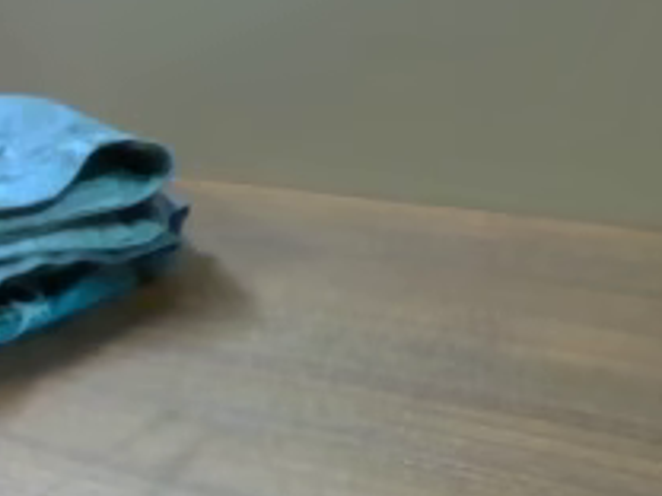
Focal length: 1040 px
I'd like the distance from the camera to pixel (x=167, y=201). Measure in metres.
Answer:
roughly 0.66 m
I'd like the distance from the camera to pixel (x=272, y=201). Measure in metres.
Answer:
roughly 0.80 m
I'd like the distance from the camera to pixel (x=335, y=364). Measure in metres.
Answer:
roughly 0.55 m
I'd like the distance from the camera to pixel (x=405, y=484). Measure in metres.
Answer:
roughly 0.44 m
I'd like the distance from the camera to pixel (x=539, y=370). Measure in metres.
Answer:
roughly 0.51 m
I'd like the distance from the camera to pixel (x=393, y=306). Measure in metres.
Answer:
roughly 0.60 m
